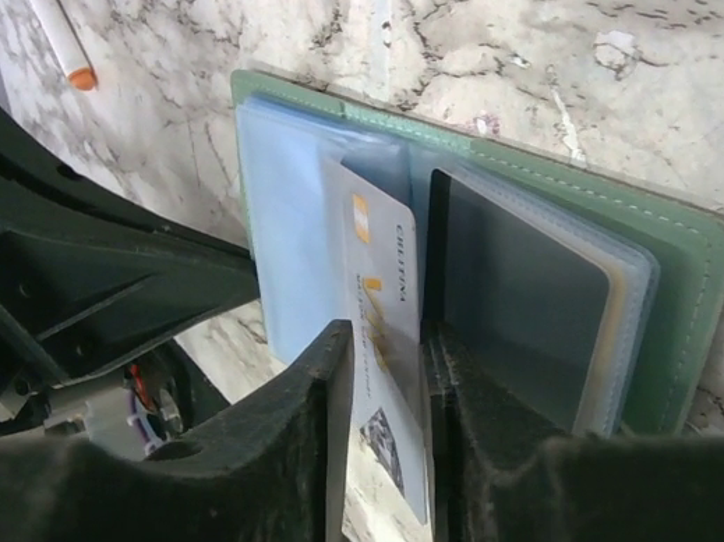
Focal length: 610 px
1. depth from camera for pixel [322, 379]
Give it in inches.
4.0
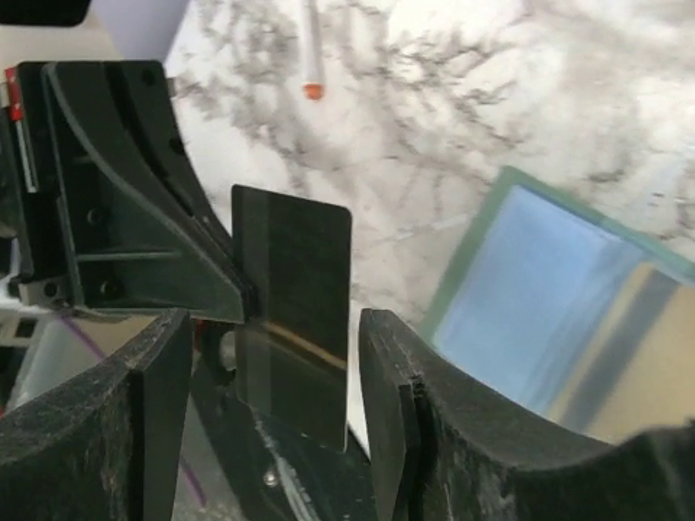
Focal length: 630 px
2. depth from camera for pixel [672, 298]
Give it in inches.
9.8
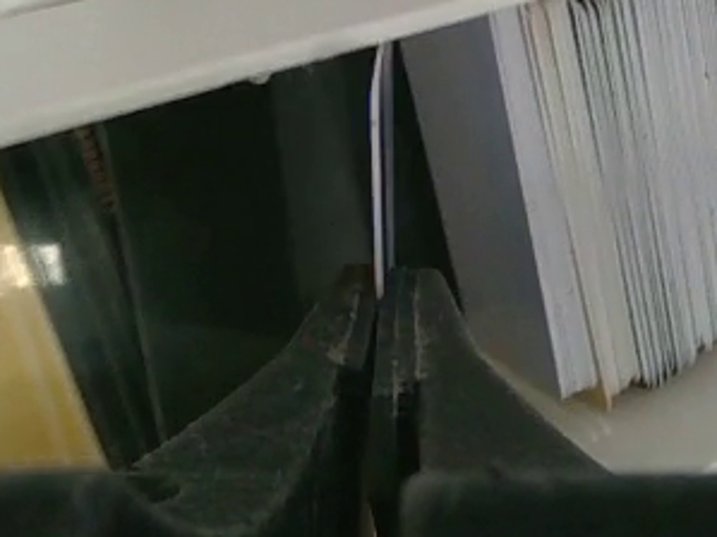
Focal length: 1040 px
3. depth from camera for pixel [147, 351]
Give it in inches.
8.5
